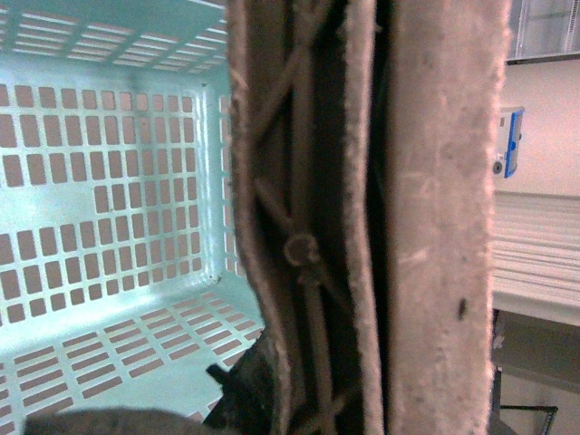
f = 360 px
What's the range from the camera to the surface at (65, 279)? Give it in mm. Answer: 290 mm.
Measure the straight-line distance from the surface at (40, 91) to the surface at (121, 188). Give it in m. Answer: Looks like 0.089 m.
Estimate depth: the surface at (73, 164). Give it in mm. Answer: Its depth is about 275 mm.
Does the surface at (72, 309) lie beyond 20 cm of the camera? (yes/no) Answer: Yes.
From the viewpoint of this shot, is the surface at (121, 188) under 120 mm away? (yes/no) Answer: No.
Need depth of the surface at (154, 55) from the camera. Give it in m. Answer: I'd estimate 0.260 m.
